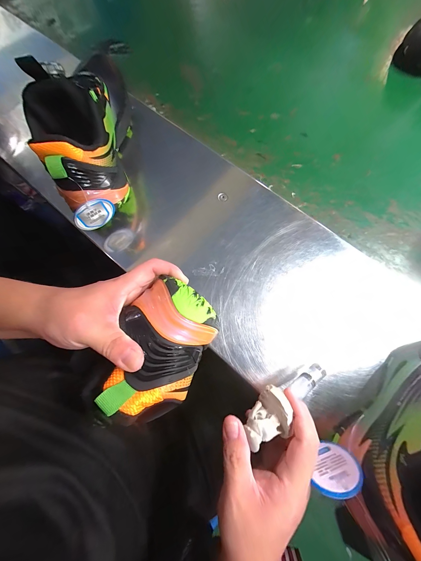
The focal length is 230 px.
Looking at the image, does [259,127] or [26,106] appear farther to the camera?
[259,127]

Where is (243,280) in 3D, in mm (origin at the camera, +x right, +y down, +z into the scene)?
(45, 0, 308)

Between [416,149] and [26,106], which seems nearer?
[26,106]

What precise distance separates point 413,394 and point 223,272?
236mm

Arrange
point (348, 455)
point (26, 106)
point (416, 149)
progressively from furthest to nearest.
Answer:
point (416, 149) > point (26, 106) > point (348, 455)

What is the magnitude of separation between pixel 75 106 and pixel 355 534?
145.9cm

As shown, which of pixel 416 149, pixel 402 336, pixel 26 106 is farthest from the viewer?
pixel 416 149

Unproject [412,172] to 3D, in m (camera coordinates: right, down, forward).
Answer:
(0.343, -0.183, 0.383)

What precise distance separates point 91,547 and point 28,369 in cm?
18.7

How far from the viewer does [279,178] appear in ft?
1.270

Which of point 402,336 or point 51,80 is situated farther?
point 402,336

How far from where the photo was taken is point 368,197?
37.3cm

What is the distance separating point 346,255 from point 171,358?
0.923 ft

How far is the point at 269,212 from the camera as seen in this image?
33.6 centimetres

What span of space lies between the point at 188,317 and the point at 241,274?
0.137m

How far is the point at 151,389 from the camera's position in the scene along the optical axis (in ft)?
0.576

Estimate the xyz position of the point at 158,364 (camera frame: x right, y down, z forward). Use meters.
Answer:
(-0.042, 0.069, 0.183)

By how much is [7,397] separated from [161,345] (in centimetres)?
18.0

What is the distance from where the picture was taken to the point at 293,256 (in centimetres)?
31.6

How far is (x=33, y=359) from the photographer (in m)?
0.291

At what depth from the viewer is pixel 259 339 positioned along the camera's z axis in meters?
0.289

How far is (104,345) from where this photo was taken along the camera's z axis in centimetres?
17.8

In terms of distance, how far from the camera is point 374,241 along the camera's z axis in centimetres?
35.2
